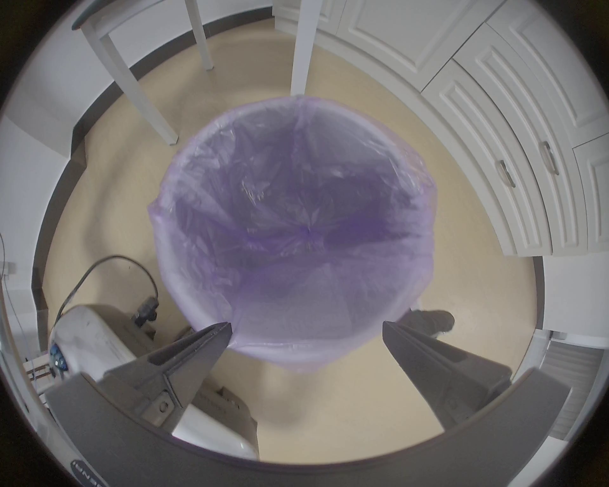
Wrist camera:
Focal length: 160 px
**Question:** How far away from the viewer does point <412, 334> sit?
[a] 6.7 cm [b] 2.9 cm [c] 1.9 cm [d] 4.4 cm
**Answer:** a

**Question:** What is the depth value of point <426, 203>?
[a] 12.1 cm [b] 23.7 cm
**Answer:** a

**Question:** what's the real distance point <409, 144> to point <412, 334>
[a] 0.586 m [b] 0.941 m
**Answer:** a

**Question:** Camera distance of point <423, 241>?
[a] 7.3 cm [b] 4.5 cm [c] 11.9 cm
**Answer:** c

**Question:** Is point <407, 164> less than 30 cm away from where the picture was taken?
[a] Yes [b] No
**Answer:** a

